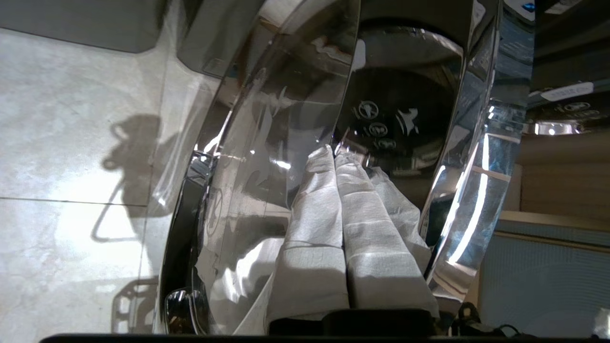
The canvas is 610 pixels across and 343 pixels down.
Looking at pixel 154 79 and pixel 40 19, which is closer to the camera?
pixel 40 19

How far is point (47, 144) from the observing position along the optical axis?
2.330ft

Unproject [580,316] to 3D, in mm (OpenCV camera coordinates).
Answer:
(1007, 525, 1124)

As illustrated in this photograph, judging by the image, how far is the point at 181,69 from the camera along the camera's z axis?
866mm

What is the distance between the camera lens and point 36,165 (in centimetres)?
69.9

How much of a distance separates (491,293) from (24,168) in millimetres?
1721

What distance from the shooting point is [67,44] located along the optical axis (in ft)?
2.41

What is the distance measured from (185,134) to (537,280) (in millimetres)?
1440

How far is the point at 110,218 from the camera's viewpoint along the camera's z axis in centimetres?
77.0

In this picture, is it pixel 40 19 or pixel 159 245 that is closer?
pixel 40 19

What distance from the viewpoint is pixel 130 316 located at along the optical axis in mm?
798

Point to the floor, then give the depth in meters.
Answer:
(71, 119), 0.734 meters

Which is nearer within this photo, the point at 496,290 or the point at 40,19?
the point at 40,19

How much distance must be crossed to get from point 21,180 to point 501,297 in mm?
1724

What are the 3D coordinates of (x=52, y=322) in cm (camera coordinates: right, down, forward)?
(-59.2, 35.0, 71.6)

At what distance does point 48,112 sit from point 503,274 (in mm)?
1706

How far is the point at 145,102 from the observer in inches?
32.10

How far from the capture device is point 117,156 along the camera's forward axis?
0.78 meters
